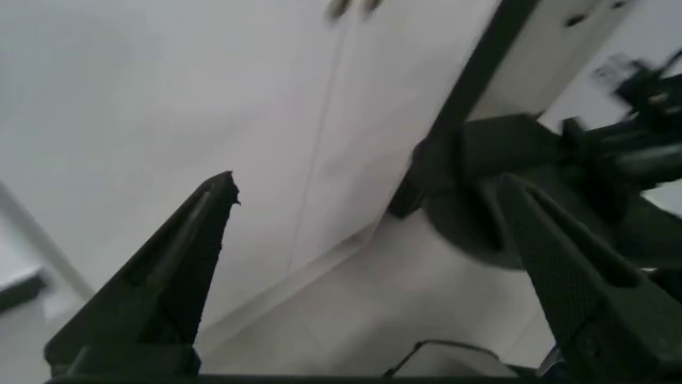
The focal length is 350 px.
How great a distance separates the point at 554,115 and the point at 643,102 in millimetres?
1580

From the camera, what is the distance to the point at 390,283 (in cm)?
83.9

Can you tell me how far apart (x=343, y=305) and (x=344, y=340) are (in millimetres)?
84

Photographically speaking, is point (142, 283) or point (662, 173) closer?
point (142, 283)

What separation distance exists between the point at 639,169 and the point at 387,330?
1.900ft

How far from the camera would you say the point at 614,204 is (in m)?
0.268

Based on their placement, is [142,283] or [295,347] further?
[295,347]

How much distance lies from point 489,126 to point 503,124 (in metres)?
0.017

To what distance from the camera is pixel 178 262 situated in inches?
3.32

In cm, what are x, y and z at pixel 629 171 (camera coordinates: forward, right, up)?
(25.7, 22.2, 1.9)

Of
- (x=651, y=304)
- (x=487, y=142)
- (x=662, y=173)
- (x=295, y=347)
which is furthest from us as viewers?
(x=295, y=347)

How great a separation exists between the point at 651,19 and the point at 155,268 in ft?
5.826

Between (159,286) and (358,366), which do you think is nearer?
(159,286)

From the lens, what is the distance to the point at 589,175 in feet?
0.954

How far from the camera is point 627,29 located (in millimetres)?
1282

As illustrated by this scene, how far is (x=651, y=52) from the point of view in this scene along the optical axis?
126.2 cm

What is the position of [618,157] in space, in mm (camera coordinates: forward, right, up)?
(261, 217, 30)

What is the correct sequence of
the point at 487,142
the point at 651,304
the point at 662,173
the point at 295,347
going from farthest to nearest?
the point at 295,347
the point at 487,142
the point at 662,173
the point at 651,304

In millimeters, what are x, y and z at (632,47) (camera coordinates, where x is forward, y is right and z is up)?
(1291, 1127, 566)

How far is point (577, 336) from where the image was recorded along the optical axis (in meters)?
0.082

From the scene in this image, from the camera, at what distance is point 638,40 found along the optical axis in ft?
4.185

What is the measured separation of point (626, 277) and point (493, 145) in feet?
0.935

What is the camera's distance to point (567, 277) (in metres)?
0.086
